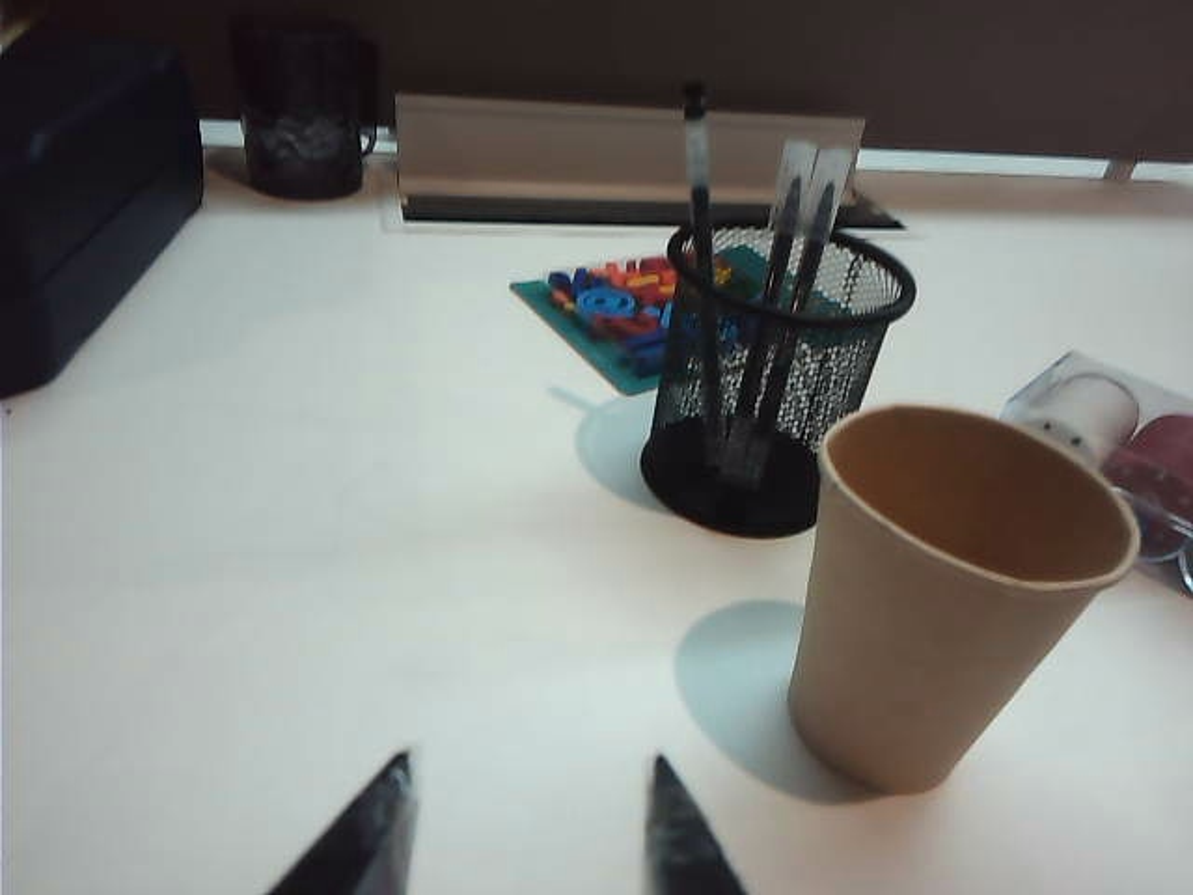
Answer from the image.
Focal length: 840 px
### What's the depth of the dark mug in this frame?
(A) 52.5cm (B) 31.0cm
(A)

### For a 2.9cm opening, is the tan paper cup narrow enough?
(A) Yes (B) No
(B)

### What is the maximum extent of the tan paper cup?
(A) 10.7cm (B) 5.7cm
(A)

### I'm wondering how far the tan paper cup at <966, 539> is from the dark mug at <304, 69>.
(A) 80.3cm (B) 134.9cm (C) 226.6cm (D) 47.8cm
(D)

